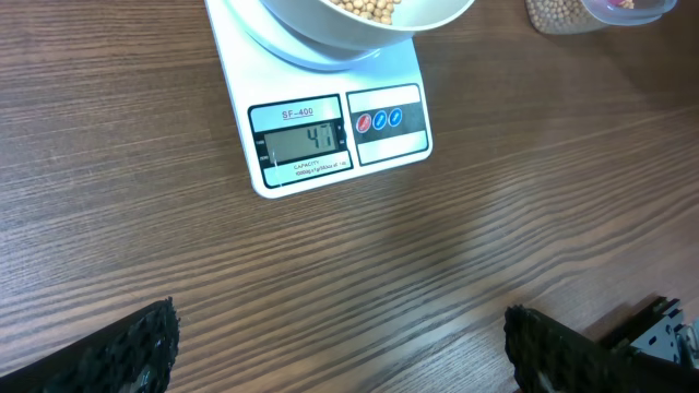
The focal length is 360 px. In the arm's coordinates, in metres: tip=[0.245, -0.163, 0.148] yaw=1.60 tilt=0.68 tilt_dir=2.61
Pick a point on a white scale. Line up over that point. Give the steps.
White scale: at (331, 105)
Spot straight below the gripper: (255, 269)
Offset right in the image ≈ 0.045 m
Offset up in the image ≈ 0.117 m
Image right, in the arm's axes = (cos(yaw), sin(yaw)) = (cos(1.60), sin(1.60)) = (-0.029, 1.000)
Image up, in the arm's axes = (-sin(yaw), cos(yaw)) = (-1.000, -0.029)
Move = offset right × image right + offset up × image up = 0.045 × (-0.029, 1.000) + 0.117 × (-1.000, -0.029) = (-0.118, 0.042) m
New position = tip + move = (0.245, -0.163) + (-0.118, 0.042) = (0.127, -0.121) m
Length of the move = √((-0.118)² + 0.042²) = 0.125 m
Lined up before the move (within 0.02 m)? 0.125 ≥ 0.02, so no
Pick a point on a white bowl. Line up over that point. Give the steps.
White bowl: at (314, 16)
Spot straight below the gripper: (255, 269)
Offset right in the image ≈ 0.012 m
Offset up in the image ≈ 0.138 m
Image right, in the arm's axes = (cos(yaw), sin(yaw)) = (cos(1.60), sin(1.60)) = (-0.029, 1.000)
Image up, in the arm's axes = (-sin(yaw), cos(yaw)) = (-1.000, -0.029)
Move = offset right × image right + offset up × image up = 0.012 × (-0.029, 1.000) + 0.138 × (-1.000, -0.029) = (-0.138, 0.008) m
New position = tip + move = (0.245, -0.163) + (-0.138, 0.008) = (0.107, -0.155) m
Length of the move = √((-0.138)² + 0.008²) = 0.138 m
Lined up before the move (within 0.02 m)? 0.138 ≥ 0.02, so no
